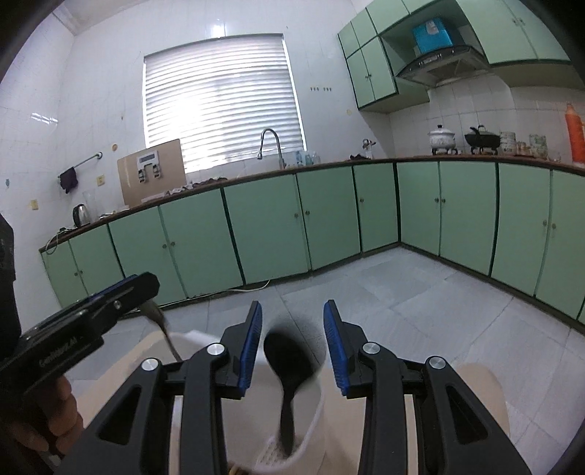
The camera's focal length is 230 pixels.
[request] What distance separates the spot at pixel (285, 117) from the camera, in meters?
[reply] 1.83 metres.
[request] Camera distance of the spot at pixel (244, 71), in meters?
[reply] 1.60 metres.
[request] Which is the more distant of the spot at pixel (287, 182) and the spot at pixel (218, 168)?
[reply] The spot at pixel (218, 168).
[request] What's the camera's distance to the spot at pixel (394, 163), in meters?
[reply] 1.65 metres.
[request] Does the camera see the spot at pixel (416, 335) from a shorter distance than the spot at pixel (247, 187)? True or false?
[reply] True.
